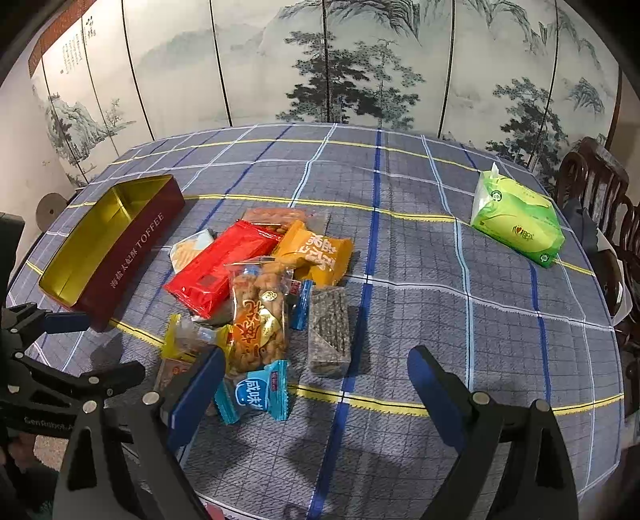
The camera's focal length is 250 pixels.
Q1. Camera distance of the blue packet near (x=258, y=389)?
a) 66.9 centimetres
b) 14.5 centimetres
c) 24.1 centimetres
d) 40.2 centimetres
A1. b

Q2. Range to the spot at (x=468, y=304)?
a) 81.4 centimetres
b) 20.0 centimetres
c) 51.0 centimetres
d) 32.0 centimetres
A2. b

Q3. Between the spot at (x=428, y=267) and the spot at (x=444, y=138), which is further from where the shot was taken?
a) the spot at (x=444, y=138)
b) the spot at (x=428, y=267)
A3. a

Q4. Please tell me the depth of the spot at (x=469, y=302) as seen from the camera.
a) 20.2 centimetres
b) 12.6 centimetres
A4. a

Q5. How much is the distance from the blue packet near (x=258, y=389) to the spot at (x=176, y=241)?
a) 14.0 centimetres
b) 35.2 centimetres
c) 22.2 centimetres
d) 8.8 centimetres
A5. c

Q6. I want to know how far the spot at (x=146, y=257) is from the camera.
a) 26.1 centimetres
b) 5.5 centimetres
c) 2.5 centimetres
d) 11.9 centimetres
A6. a

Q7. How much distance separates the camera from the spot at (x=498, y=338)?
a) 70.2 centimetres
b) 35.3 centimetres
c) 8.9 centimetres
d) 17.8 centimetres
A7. d

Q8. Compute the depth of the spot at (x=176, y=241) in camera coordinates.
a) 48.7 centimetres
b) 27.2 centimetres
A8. b

